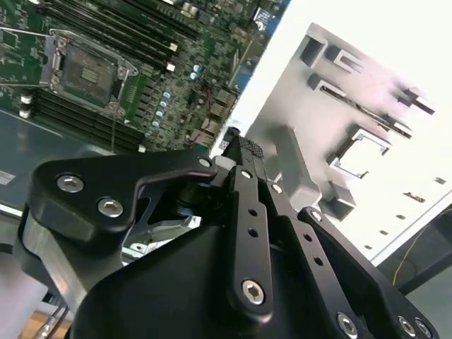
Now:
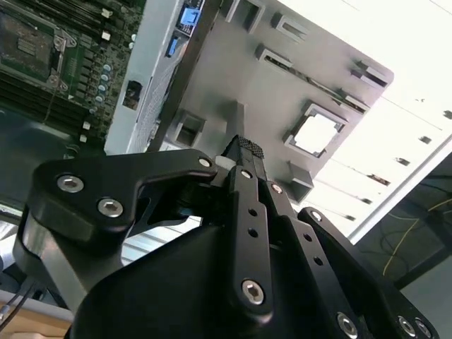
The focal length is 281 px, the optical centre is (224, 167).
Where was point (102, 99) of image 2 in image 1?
[157, 124]
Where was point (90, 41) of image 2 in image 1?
[151, 70]
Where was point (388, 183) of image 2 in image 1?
[424, 200]
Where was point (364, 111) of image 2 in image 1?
[410, 136]
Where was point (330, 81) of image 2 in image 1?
[381, 109]
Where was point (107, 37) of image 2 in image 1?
[172, 68]
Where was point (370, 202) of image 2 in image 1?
[404, 218]
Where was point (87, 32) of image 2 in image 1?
[150, 62]
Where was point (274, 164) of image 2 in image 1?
[317, 183]
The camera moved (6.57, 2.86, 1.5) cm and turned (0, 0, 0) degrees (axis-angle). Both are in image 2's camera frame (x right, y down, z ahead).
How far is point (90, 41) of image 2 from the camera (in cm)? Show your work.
In image 1: (151, 70)
Lens distortion: small
Corrected for the turn = (151, 70) rotated by (0, 0, 0) degrees = (151, 70)
Disparity in x = 151 − 90 = 61 px
Pixels from centre = 151 − 224 = -73 px
Depth = (focal length × move right − pixels from centre × move ahead) / disparity = (281 × 6.57 − (-73) × 1.5) / 61 = (1846.17 − (-109.5)) / 61 = 1955.67 / 61 = 32.1 cm
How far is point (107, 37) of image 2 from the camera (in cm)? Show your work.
In image 1: (172, 68)
Lens distortion: small
Corrected for the turn = (172, 68) rotated by (0, 0, 0) degrees = (172, 68)
Disparity in x = 172 − 107 = 65 px
Pixels from centre = 172 − 224 = -52 px
Depth = (focal length × move right − pixels from centre × move ahead) / disparity = (281 × 6.57 − (-52) × 1.5) / 65 = (1846.17 − (-78)) / 65 = 1924.17 / 65 = 29.6 cm
